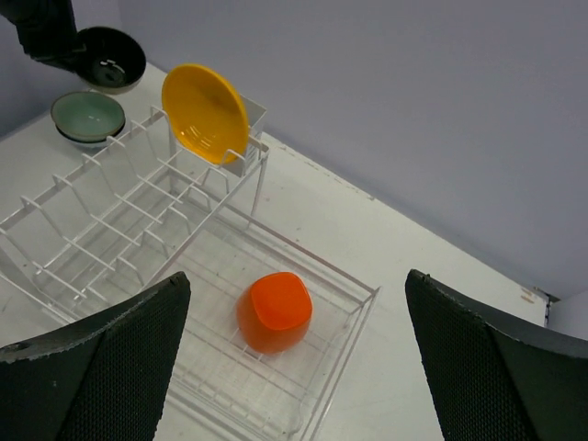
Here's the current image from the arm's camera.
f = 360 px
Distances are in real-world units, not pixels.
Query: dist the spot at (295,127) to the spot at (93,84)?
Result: 404 mm
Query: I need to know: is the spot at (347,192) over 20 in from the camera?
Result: yep
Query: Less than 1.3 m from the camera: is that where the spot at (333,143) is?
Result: yep
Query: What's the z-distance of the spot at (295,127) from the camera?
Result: 815 mm
